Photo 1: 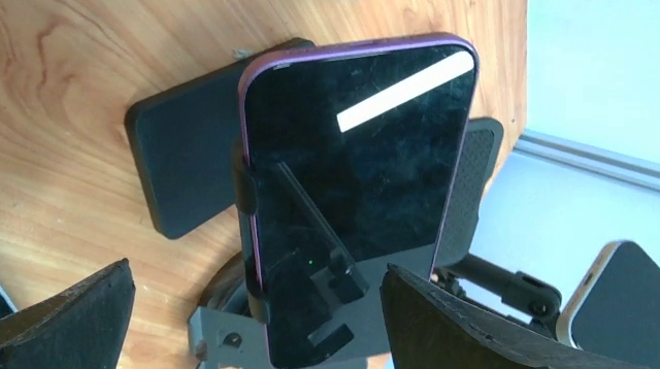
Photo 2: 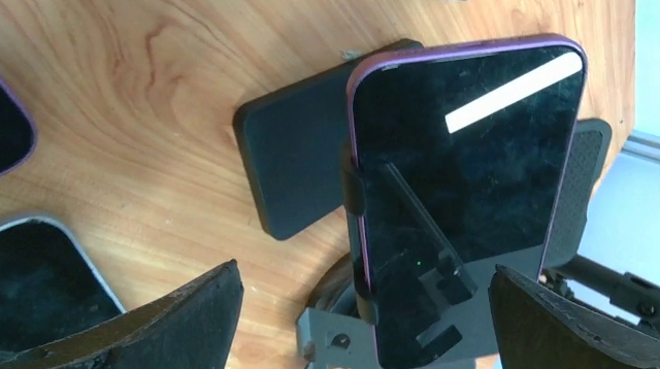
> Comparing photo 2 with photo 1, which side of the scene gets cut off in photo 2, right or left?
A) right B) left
A
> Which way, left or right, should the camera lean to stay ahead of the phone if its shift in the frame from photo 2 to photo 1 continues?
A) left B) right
A
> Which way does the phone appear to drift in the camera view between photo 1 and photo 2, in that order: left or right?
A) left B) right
B
